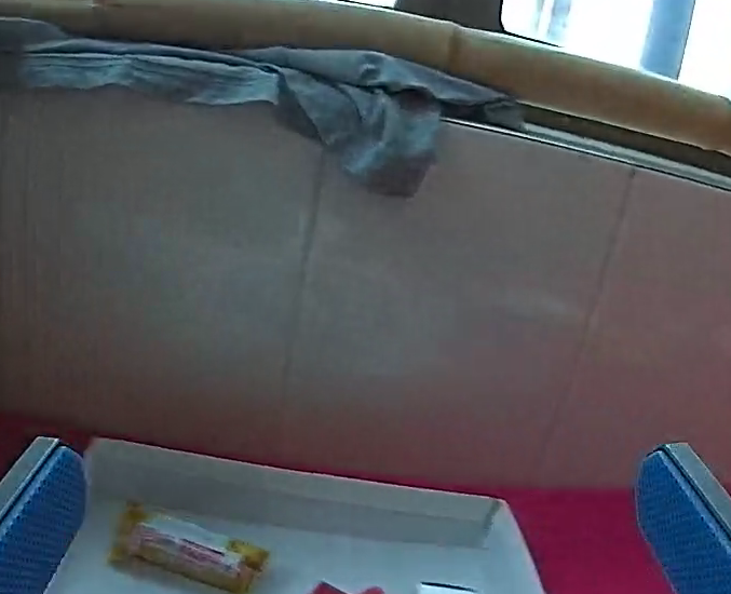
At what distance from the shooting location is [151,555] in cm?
32.3

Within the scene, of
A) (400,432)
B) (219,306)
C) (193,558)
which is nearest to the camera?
(193,558)

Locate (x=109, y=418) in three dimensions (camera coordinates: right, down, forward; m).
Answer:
(-0.174, 0.084, 0.427)

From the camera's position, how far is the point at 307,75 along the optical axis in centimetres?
36.7

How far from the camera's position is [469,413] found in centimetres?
45.6

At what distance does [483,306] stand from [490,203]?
0.068 metres

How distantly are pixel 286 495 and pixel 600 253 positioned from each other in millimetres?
253

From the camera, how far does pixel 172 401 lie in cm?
42.7

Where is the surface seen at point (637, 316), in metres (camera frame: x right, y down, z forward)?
(0.193, 0.015, 0.445)

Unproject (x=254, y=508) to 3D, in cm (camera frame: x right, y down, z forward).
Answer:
(-6.6, 12.6, 37.9)

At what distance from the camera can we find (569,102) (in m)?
0.416

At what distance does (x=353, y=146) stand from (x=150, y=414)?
22.3 cm

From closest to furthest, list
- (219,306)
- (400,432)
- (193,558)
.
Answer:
1. (193,558)
2. (219,306)
3. (400,432)

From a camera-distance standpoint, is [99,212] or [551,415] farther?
[551,415]

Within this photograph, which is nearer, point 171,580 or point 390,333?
point 171,580

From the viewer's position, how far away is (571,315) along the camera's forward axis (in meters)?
0.438

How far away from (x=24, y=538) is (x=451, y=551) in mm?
355

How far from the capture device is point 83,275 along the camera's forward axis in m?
0.388

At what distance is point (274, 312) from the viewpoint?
411 mm

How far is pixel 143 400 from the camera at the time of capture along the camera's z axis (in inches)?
16.69

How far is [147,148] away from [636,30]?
453 millimetres

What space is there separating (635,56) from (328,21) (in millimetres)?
332

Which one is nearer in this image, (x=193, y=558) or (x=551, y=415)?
(x=193, y=558)
